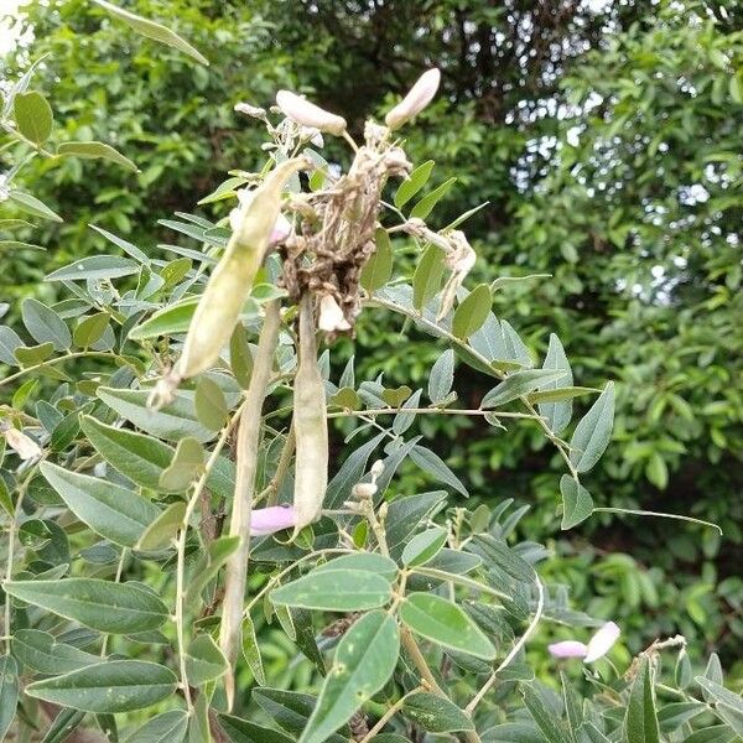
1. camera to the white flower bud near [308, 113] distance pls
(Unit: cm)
34.0 cm, roughly.
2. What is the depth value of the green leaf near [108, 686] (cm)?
It's roughly 30.7 cm from the lens.
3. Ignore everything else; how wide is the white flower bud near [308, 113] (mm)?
Somewhere near 7 mm.
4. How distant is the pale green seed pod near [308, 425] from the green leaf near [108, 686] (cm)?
Close to 8.5 cm.
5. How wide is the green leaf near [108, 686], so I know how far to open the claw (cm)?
I'd estimate 1.3 cm.
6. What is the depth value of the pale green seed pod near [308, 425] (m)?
0.299 m from the camera.
